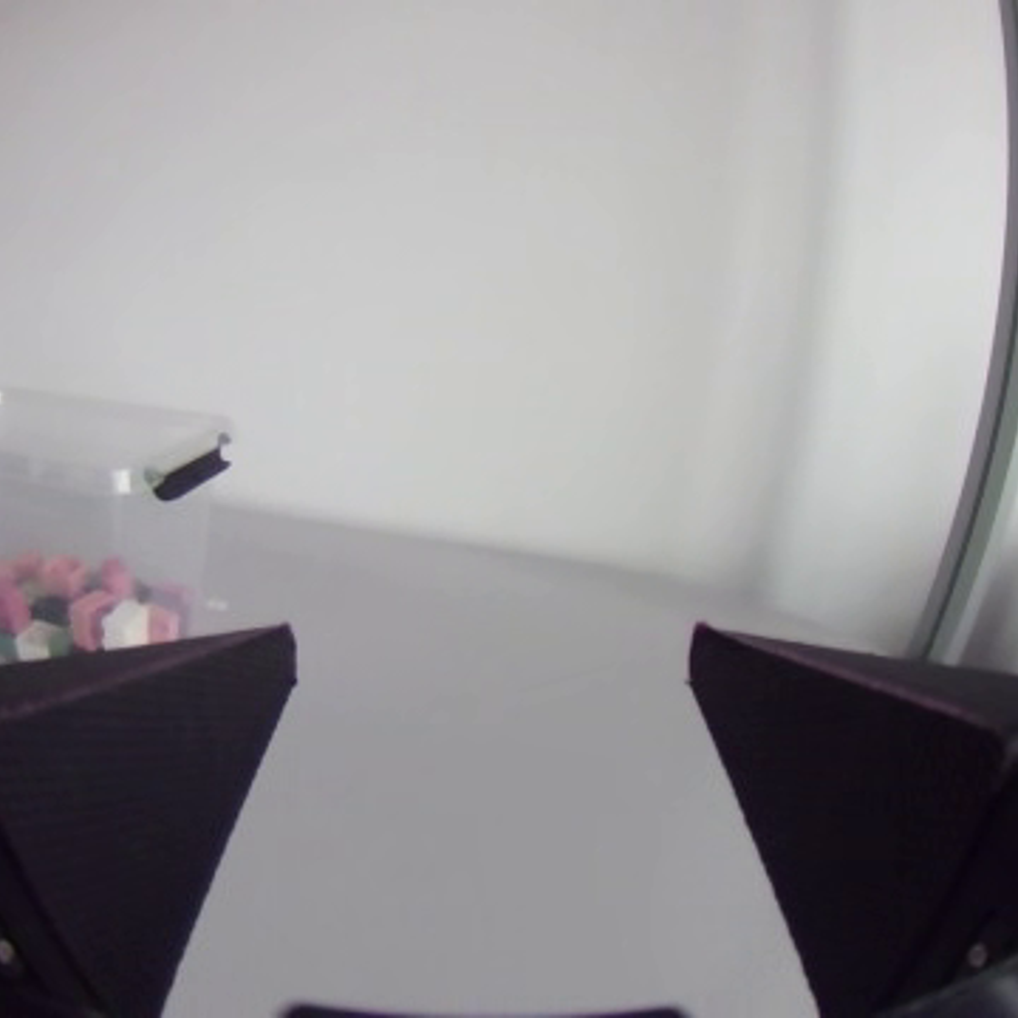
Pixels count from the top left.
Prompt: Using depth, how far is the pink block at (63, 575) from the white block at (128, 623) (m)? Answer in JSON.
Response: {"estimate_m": 0.061}

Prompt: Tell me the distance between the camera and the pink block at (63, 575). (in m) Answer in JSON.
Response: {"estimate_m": 0.383}

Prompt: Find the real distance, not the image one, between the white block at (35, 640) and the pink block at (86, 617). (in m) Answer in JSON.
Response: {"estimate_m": 0.075}

